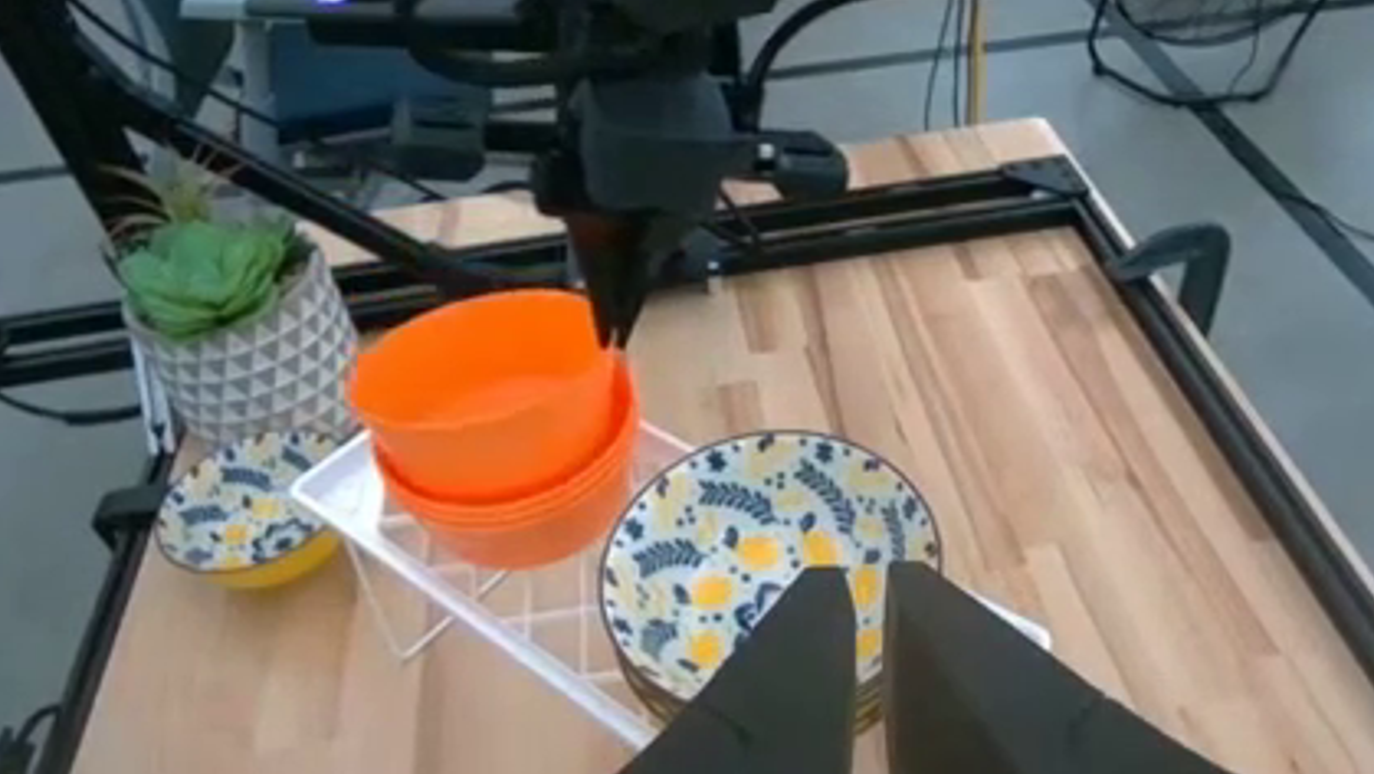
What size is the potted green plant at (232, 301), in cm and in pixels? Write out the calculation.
True size ≈ 14.8 cm
Edge pixels: (228, 211), (240, 434)
Size in the image = √((240 - 228)² + (434 - 211)²) = 223 px
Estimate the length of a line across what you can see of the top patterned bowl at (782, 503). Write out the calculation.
True size ≈ 12.5 cm
Edge pixels: (605, 575), (939, 551)
Size in the image = √((939 - 605)² + (575 - 551)²) = 335 px
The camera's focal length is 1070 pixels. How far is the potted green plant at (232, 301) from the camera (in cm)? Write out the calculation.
Distance from the camera = focal length × true size / size in the image = 1070 × 14.8 / 223 = 71.0 cm
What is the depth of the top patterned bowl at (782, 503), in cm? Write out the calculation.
Distance from the camera = focal length × true size / size in the image = 1070 × 12.5 / 335 = 39.9 cm
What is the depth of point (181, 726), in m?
0.610
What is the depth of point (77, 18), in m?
0.708
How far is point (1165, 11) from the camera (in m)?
2.683
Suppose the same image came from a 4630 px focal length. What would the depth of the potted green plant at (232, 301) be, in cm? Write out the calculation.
Distance from the camera = focal length × true size / size in the image = 4630 × 14.8 / 223 = 307.3 cm
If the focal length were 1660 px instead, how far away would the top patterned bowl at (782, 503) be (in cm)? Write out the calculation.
Distance from the camera = focal length × true size / size in the image = 1660 × 12.5 / 335 = 61.9 cm
